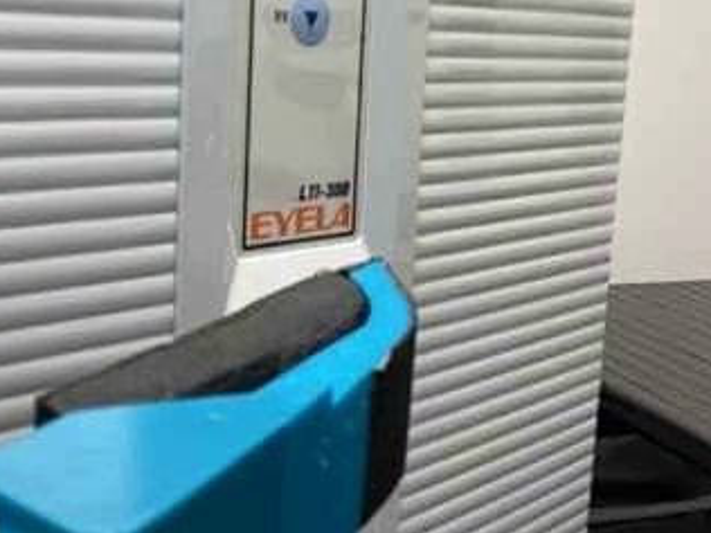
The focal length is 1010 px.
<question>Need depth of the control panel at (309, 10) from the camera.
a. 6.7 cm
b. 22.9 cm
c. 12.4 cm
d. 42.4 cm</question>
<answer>b</answer>
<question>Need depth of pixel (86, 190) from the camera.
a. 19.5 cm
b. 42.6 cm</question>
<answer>a</answer>
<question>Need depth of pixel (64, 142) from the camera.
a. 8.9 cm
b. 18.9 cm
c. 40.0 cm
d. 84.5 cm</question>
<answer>b</answer>
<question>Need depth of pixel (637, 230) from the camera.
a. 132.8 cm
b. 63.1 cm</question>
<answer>b</answer>
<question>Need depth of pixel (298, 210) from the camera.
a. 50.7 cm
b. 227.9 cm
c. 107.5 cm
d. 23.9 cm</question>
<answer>d</answer>
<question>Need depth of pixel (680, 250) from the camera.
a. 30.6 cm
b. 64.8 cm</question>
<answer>b</answer>
